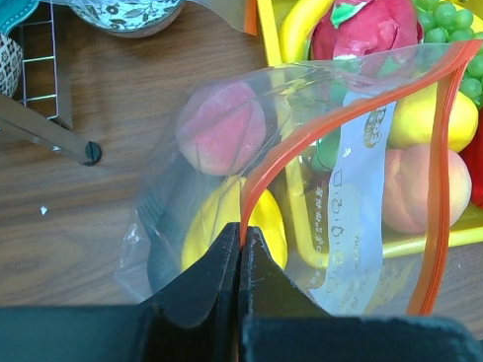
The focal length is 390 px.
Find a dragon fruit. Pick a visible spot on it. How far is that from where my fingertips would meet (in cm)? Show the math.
Where the fingertips would meet: at (243, 233), depth ≈ 14.8 cm
Dragon fruit: at (369, 19), depth ≈ 30.0 cm
Forward = object depth - fingertip depth = 30.0 - 14.8 = 15.2 cm
Right of the fingertips ≈ 9.0 cm
Down from the fingertips ≈ -14.2 cm
Total distance = sqrt(forward^2 + right^2 + down^2) = sqrt(15.2^2 + 9.0^2 + (-14.2)^2) = 22.7 cm
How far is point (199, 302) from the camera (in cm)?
7.9
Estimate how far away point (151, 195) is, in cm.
35.8
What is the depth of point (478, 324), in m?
0.360
